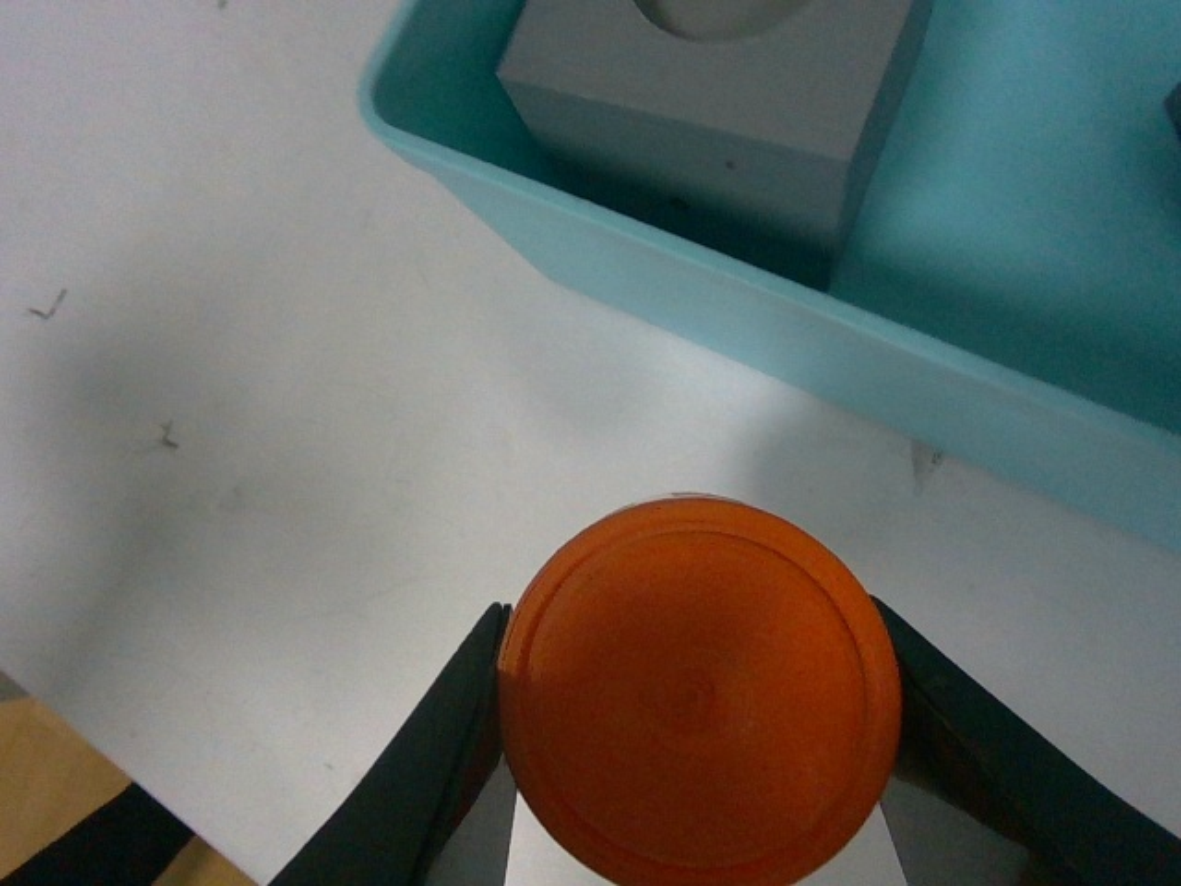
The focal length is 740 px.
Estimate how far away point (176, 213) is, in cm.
31.0
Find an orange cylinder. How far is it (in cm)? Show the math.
Location: (698, 694)
Opposite edges: (499, 692), (899, 692)
Span in the image = 899 - 499 = 400 px
True span ~ 4.5 cm
Distance = focal length * true span / span in the image = 740 * 4.5 / 400 = 8.3 cm
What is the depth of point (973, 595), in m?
0.219
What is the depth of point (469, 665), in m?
0.083
